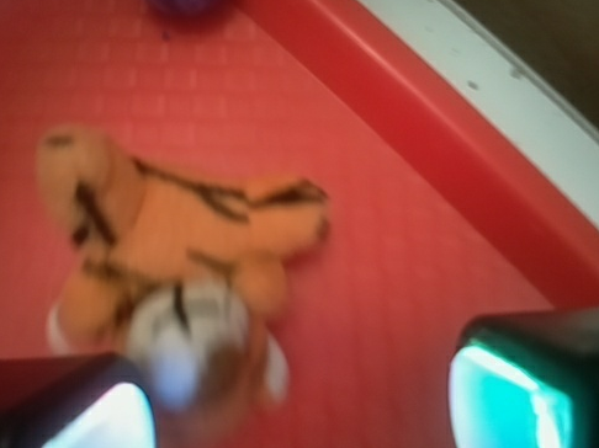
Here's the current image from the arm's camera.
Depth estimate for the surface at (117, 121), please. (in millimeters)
111 mm
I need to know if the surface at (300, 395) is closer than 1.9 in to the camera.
no
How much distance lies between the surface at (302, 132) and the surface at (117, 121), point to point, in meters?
0.051 m
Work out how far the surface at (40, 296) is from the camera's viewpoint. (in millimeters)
99 mm
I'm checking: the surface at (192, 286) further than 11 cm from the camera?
no
